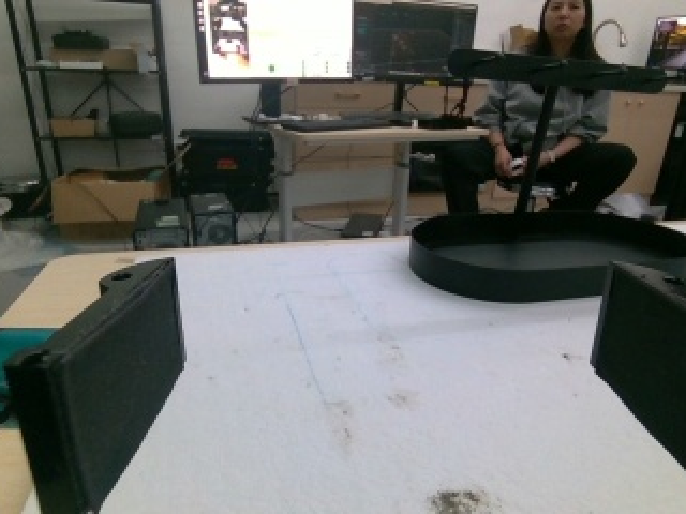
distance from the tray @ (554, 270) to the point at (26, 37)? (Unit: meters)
3.21
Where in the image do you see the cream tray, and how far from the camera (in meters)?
Cream tray not visible.
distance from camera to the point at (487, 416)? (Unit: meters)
0.25
